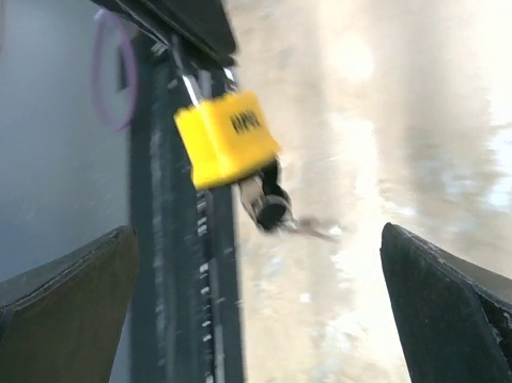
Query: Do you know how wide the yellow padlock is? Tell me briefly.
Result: About 0.039 m, judging by the image.
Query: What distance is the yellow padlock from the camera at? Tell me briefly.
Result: About 0.182 m.
